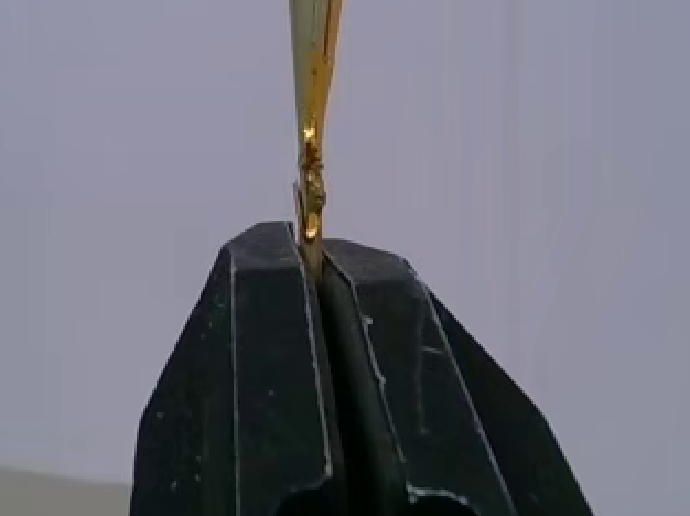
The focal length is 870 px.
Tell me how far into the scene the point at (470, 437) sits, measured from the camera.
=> 2.6 in
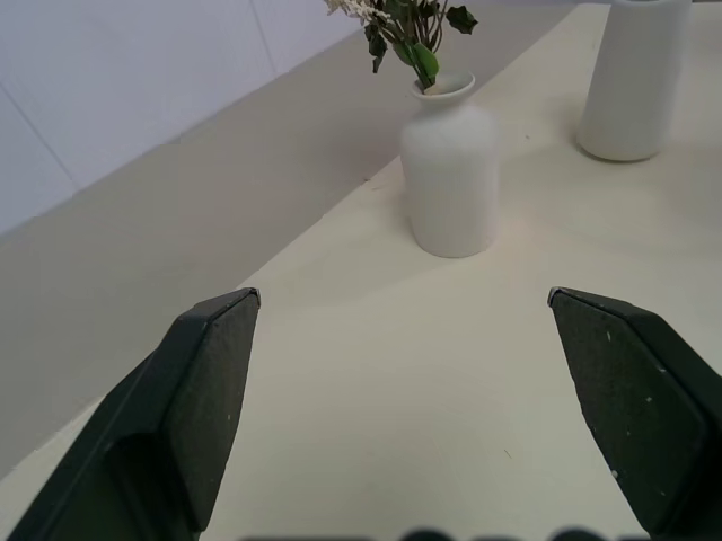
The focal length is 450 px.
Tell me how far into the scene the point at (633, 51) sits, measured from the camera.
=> 14.2 in
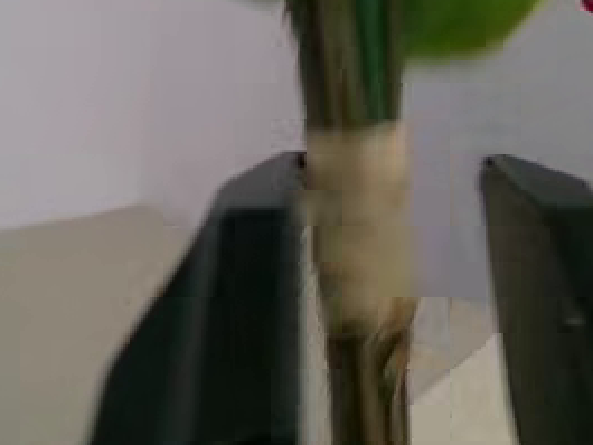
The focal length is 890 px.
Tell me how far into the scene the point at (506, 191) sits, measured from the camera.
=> 3.6 in
